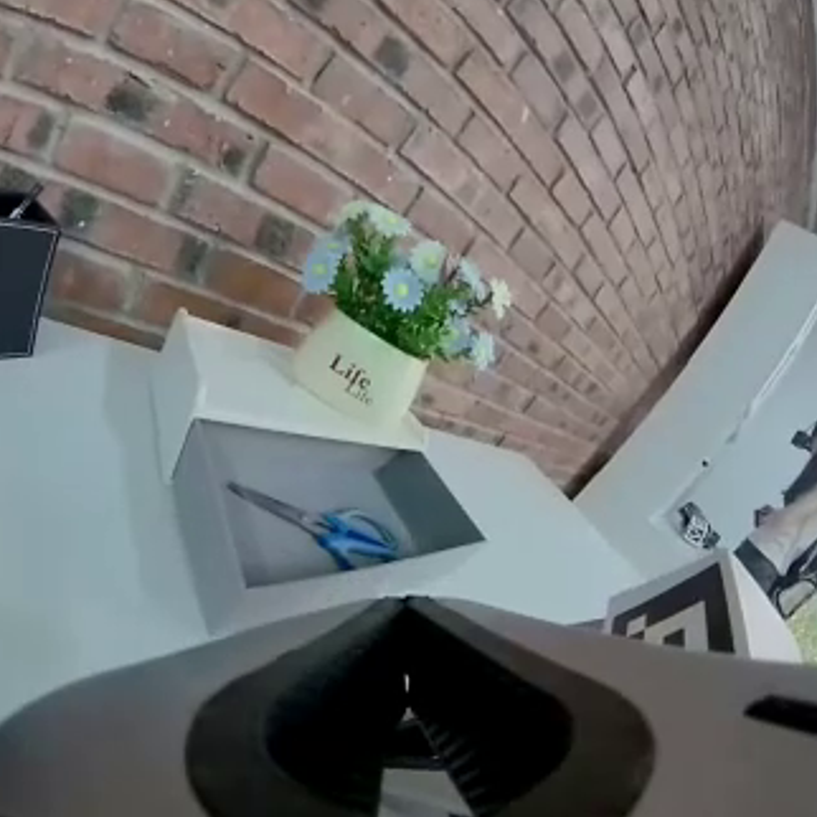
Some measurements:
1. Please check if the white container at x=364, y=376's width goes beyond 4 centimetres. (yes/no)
yes
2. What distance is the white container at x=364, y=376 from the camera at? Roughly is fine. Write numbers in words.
thirty-four centimetres
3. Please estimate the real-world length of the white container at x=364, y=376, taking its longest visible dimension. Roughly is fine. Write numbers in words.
eleven centimetres
